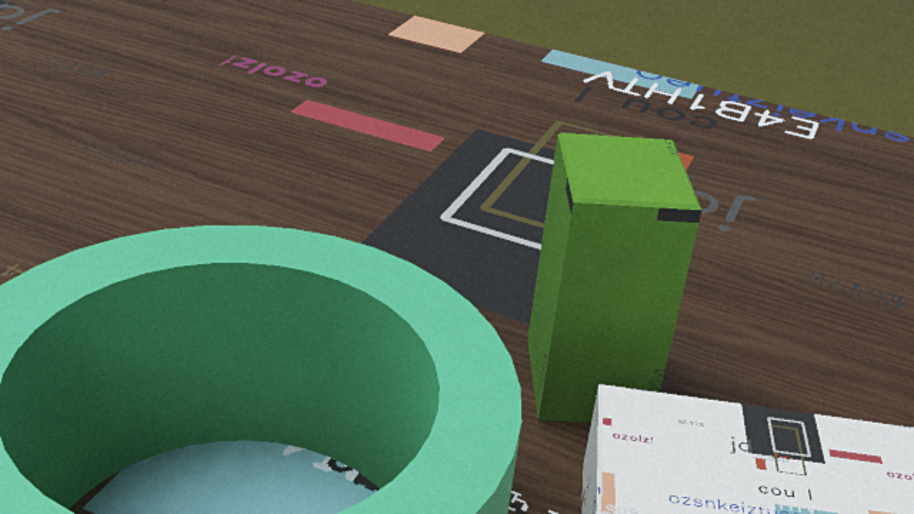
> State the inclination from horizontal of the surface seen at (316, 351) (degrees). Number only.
90
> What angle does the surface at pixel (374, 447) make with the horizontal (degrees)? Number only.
90
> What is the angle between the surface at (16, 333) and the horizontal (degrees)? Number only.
0
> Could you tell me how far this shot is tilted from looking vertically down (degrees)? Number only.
58
